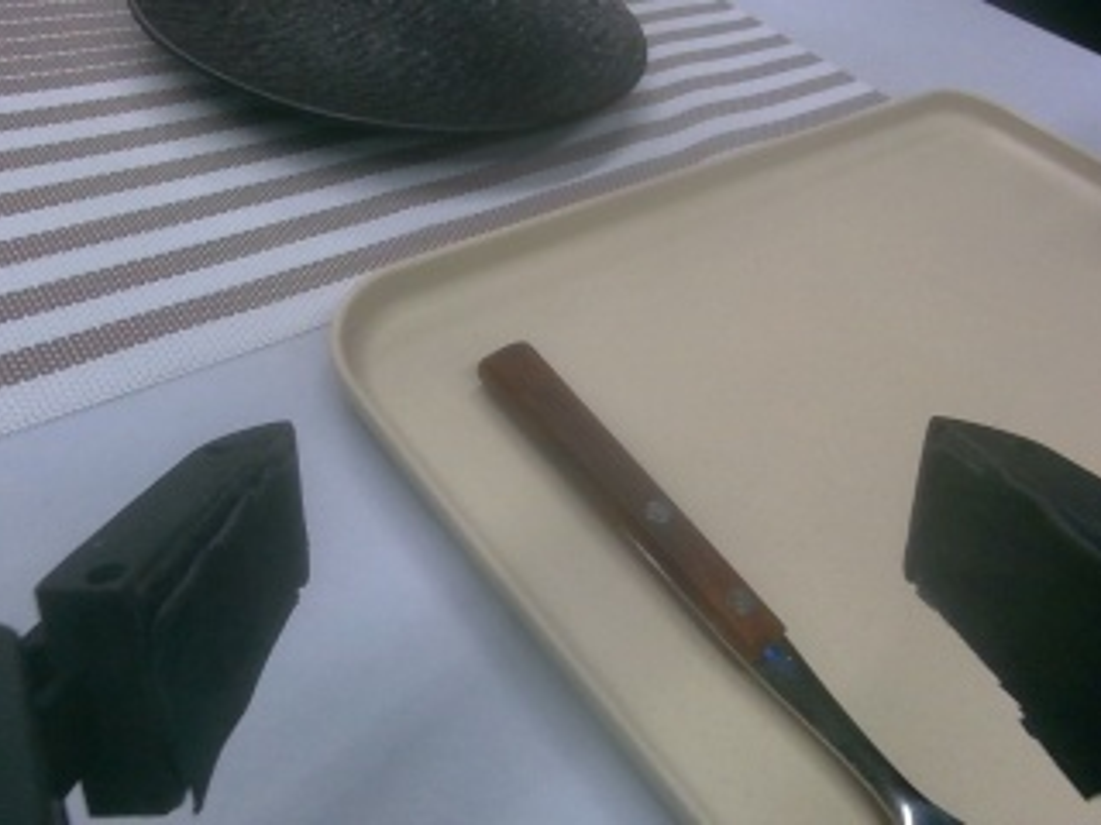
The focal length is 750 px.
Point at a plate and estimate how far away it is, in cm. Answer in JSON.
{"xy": [393, 53], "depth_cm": 31.3}
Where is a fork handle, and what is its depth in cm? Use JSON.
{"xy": [631, 507], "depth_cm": 17.9}
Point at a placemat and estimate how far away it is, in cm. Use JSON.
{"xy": [15, 259], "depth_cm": 20.9}
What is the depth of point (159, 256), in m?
0.22
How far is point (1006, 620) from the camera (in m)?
0.08
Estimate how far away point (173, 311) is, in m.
0.21
